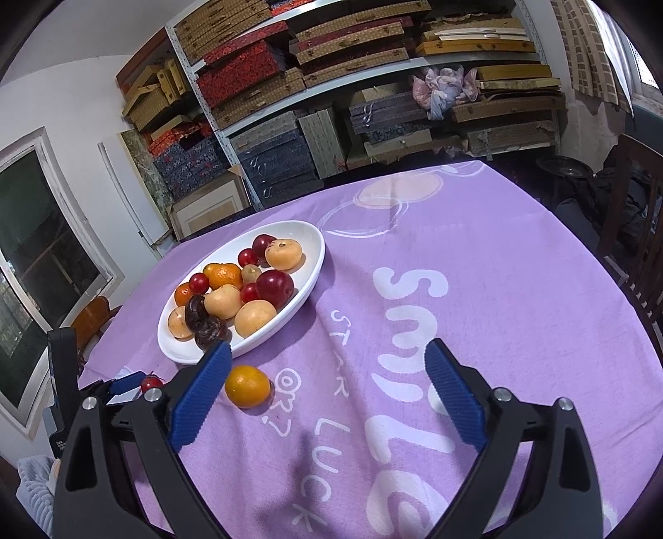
What depth would a depth sensor at the camera report for the orange near x=248, y=386?
Answer:
18.3 centimeters
Does the spot at pixel x=325, y=324 lie beyond 9 centimeters of the camera?
Answer:
Yes
how far is the orange near x=248, y=386 from the spot at pixel x=510, y=333 in real life
Answer:
21.3 centimeters
Tell me how far into the scene the spot at pixel x=286, y=244 sits, measured from the camera.
Answer:
31.9 centimeters
What's the difference between how far the spot at pixel x=451, y=297 is and how far the spot at pixel x=199, y=407 is from the camera?
Answer:
13.4 centimeters
